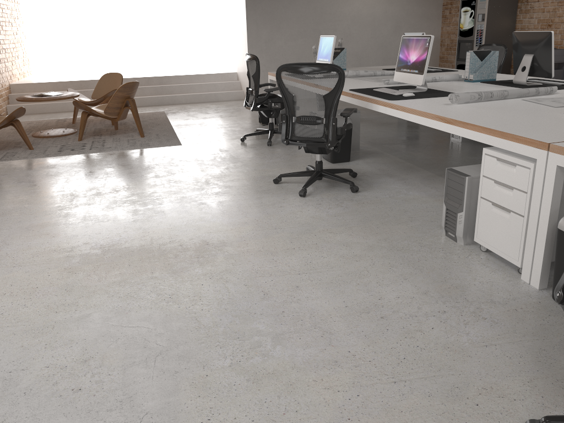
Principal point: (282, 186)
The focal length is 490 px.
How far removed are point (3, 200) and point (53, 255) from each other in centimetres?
148

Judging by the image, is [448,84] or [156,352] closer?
[156,352]

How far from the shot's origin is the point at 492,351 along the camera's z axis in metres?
2.08

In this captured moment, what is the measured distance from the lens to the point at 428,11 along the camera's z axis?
10.2 meters

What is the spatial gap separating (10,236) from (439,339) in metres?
2.93

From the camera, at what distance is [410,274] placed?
108 inches

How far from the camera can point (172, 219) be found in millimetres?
3671

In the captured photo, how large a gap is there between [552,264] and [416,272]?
0.80 meters

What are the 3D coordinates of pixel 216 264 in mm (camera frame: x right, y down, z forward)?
(-397, 466, 2941)

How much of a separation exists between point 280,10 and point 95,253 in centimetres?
736

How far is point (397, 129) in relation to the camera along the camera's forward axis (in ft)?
21.9

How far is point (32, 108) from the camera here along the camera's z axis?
9.04 metres

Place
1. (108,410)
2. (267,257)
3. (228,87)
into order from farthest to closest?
(228,87), (267,257), (108,410)

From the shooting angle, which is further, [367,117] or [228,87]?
[228,87]

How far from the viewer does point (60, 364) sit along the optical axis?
2.08 metres

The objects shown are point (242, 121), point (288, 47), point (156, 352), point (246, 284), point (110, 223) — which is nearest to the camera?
point (156, 352)

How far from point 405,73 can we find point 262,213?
188cm

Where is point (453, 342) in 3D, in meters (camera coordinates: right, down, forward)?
(0.76, 0.69, 2.15)

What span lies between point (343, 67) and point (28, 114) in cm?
593

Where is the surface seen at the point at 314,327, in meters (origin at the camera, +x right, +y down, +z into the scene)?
(0.15, 0.66, 2.29)

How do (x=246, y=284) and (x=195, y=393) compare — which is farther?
(x=246, y=284)

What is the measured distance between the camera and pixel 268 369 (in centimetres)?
201

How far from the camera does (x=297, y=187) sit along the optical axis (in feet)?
14.2
